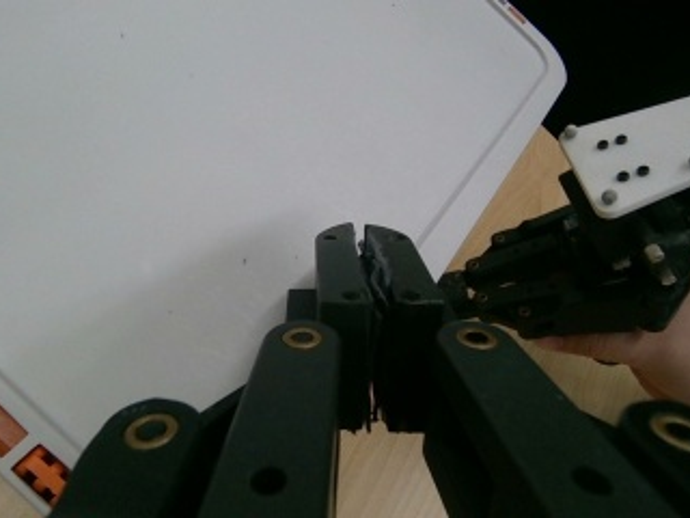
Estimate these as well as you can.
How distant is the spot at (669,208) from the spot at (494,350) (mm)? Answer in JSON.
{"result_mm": 167}

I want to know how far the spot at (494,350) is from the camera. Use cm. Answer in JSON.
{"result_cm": 6.9}

